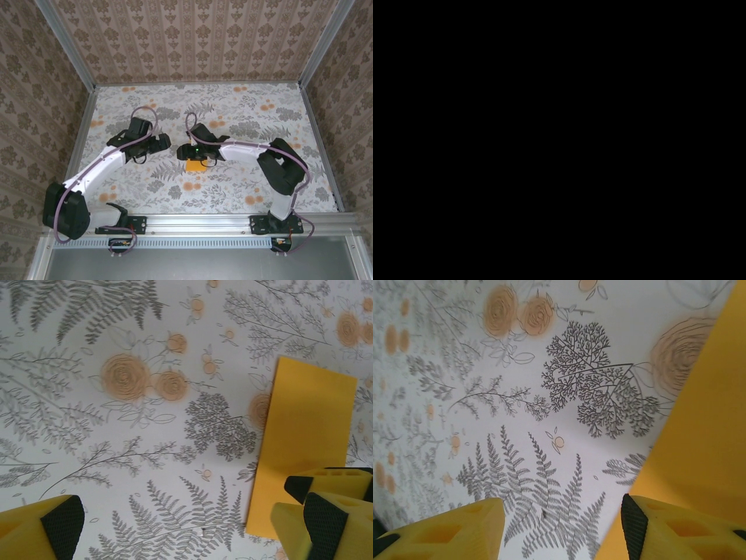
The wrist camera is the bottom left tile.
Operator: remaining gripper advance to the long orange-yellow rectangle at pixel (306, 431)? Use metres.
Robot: 0.163m.
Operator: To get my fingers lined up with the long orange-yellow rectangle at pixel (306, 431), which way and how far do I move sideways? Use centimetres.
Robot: Right by 13.5cm.
